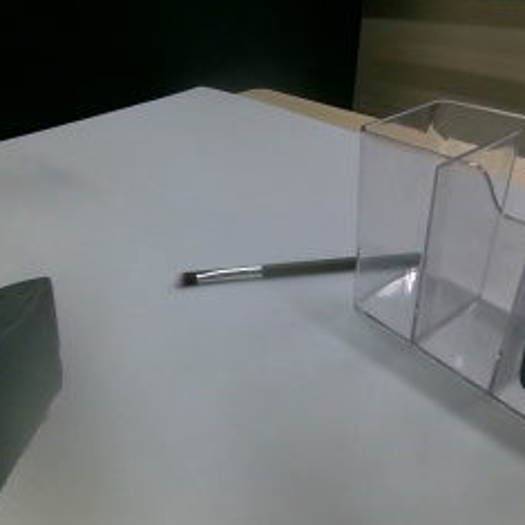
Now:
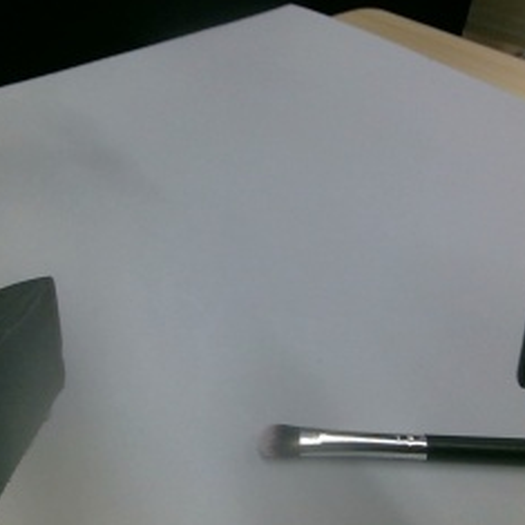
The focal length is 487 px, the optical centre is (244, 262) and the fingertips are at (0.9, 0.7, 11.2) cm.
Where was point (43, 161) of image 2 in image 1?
[24, 187]
